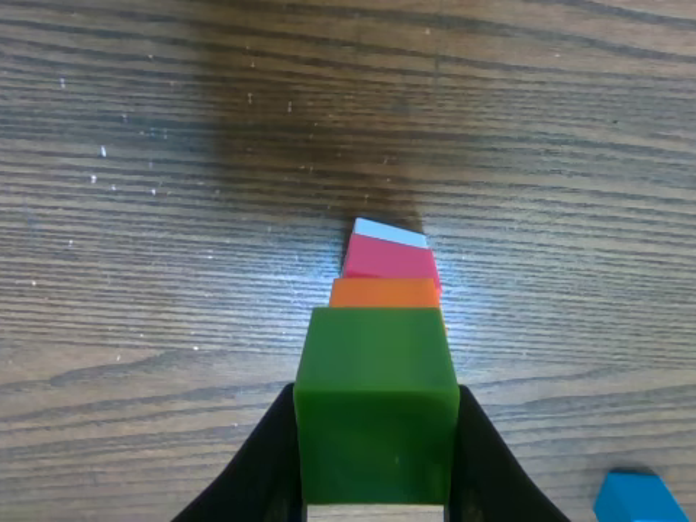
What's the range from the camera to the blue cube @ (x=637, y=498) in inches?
7.9 inches
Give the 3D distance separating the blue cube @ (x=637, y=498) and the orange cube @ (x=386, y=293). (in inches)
6.9 inches
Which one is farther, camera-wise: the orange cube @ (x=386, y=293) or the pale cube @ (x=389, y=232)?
the pale cube
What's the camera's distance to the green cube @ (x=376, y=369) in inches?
3.3 inches
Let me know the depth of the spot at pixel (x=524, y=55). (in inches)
5.8 inches
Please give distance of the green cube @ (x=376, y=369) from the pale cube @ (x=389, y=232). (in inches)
3.4 inches
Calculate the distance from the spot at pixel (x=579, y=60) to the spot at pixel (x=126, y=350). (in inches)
7.8 inches
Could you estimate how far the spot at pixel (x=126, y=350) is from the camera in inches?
7.7 inches
